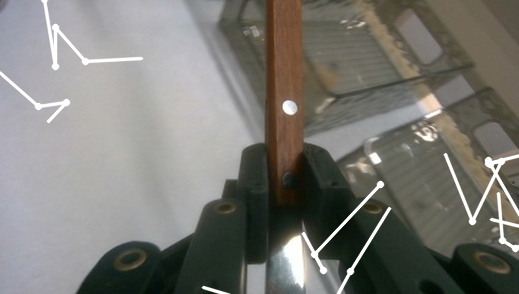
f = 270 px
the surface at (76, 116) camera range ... 17.9 centimeters
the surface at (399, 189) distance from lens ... 27.9 centimeters
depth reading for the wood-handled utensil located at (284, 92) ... 9.6 centimeters
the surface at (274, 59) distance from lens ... 9.6 centimeters
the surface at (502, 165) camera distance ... 31.4 centimeters
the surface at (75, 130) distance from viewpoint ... 17.6 centimeters
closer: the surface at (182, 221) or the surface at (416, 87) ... The surface at (182, 221)
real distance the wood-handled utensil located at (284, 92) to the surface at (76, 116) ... 15.7 centimeters
